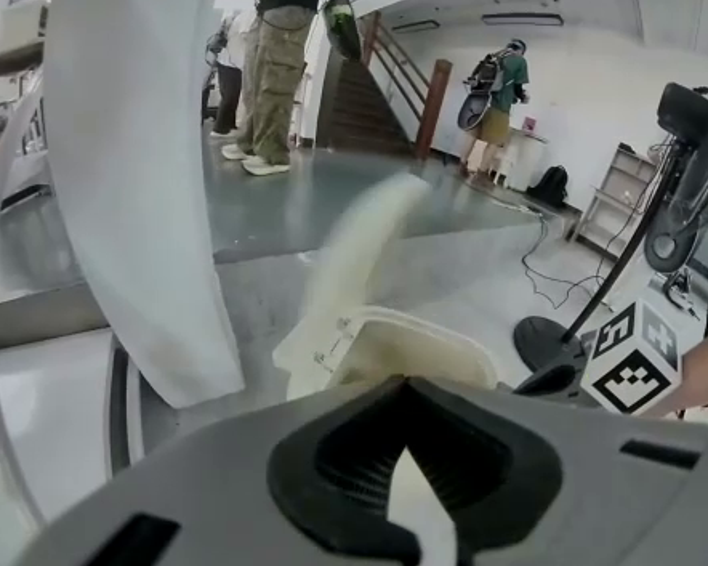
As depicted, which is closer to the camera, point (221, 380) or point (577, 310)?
point (221, 380)

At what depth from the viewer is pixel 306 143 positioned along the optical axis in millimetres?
2089

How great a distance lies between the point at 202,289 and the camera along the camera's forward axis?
457 millimetres

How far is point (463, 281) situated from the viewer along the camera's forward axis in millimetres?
1155

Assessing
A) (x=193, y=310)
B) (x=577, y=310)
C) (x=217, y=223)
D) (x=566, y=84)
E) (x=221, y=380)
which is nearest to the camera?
(x=193, y=310)

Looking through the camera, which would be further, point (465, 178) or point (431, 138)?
point (431, 138)

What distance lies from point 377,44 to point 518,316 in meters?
4.775

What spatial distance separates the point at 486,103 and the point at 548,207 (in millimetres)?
1374

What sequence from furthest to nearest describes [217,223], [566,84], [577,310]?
[566,84]
[577,310]
[217,223]

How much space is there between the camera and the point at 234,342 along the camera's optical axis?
28.39 inches

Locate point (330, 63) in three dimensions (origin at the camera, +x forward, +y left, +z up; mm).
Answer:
(1681, 304, 1956)

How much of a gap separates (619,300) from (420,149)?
8.971 ft

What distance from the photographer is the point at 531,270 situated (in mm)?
1383

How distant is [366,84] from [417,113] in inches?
41.49

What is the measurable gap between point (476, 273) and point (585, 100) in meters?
2.991

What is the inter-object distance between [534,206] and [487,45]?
9.925ft

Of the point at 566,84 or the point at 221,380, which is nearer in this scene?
the point at 221,380

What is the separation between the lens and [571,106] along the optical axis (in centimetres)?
173.6

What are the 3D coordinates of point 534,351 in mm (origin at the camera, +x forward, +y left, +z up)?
(749, -676, -287)

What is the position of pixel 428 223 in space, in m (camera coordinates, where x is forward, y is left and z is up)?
(0.992, -0.323, 0.261)

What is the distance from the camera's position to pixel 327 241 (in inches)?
29.39

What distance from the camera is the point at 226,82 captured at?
182.8cm

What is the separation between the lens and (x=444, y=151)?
3767 millimetres
